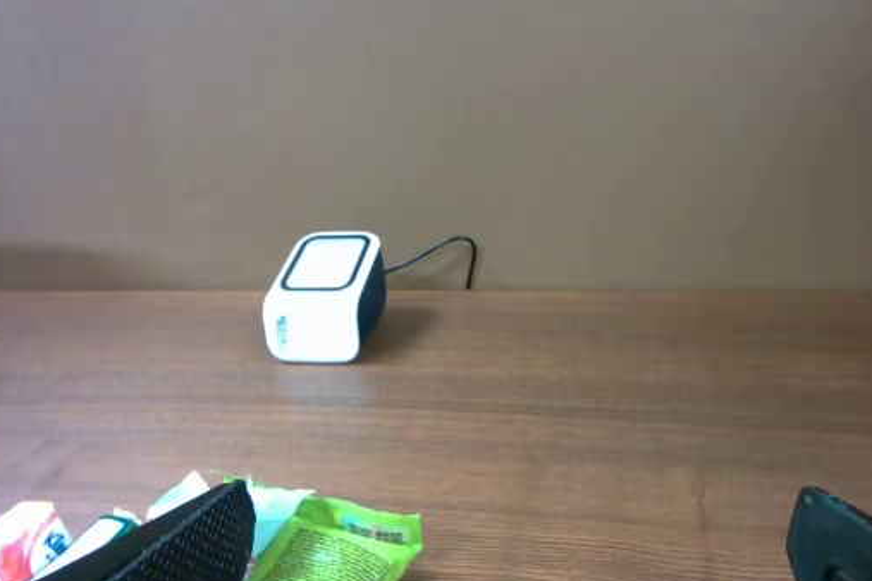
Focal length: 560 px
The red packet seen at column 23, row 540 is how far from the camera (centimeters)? About 27.2 centimeters
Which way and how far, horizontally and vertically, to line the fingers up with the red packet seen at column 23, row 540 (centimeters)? 24.5 centimeters left / 14.6 centimeters down
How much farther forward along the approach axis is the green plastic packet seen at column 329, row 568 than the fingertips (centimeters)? About 11.4 centimeters
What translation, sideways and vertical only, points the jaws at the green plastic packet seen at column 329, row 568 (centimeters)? 9.1 centimeters left / 14.8 centimeters down
